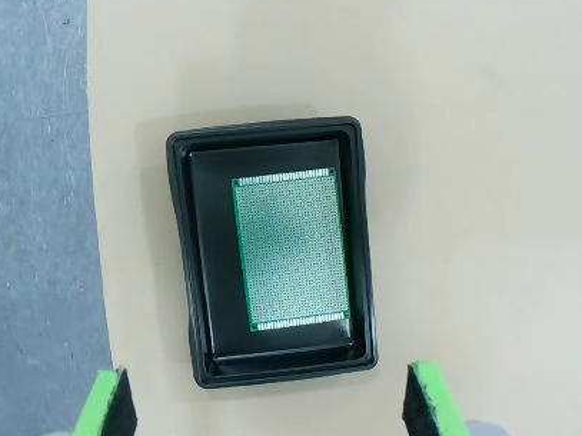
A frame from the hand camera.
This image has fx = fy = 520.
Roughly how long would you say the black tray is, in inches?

around 7.5 inches

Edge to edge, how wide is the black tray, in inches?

around 5.3 inches

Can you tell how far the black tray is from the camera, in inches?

around 15.1 inches

